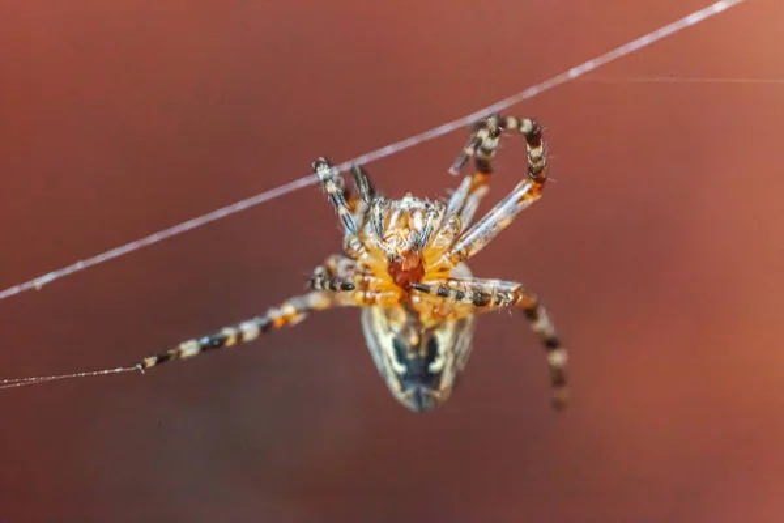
Q: What distance separates the spider located at (414, 275) from the camera?
A: Approximately 5.5 cm.
Q: Camera-to-surface at (73, 8) range?
A: 7.8 cm.
Q: Depth ordering question: the surface at (532, 132) in front of the surface at (608, 24) relative to the camera?
A: yep
Q: Depth estimate for the surface at (783, 3), please.
A: The camera is 7.6 cm from the surface at (783, 3).
Q: Any idea how far the spider located at (414, 275) is from the surface at (73, 8)?
A: Roughly 4.0 cm in a straight line.
Q: How far apart are the surface at (532, 132) and the surface at (608, 24) in real space, point to point?
A: Close to 2.9 cm.
